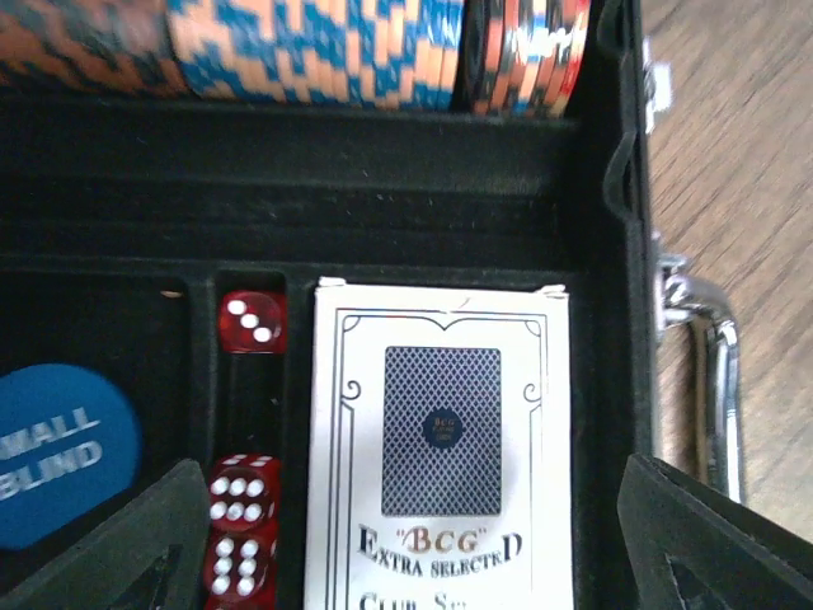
**Suppose the blue disc at x=69, y=425 gets towed away from the case handle at x=692, y=301. Which side of the blue disc at x=69, y=425 is at the back, right or left? Return JSON.**
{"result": "right"}

**Suppose the robot wants the blue disc at x=69, y=425 to leave its view as fast as possible. Should it rotate the camera left or right? Return JSON.**
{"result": "right"}

